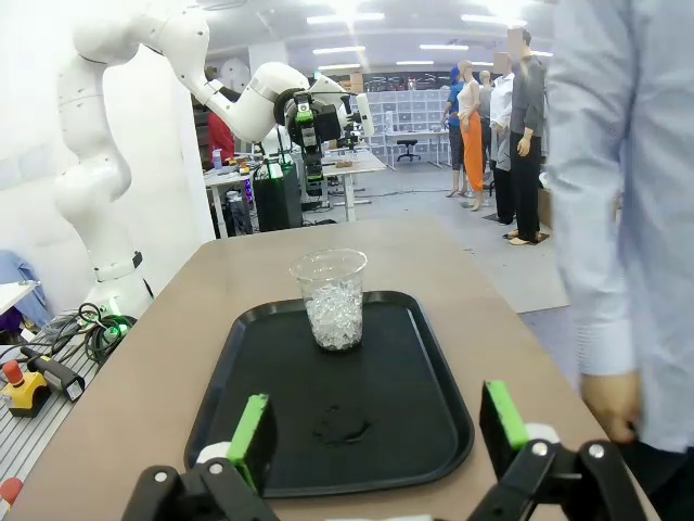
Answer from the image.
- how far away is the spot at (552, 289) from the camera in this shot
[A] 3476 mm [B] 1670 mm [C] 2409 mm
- C
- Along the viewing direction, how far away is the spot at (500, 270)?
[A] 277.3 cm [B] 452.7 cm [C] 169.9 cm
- A
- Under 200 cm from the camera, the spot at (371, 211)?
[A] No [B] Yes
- A
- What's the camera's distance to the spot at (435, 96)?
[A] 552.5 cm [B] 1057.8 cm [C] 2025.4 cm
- A
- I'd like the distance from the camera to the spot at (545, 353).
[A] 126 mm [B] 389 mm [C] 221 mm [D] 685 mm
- B
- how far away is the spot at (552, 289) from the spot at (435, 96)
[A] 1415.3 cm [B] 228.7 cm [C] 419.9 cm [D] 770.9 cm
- C
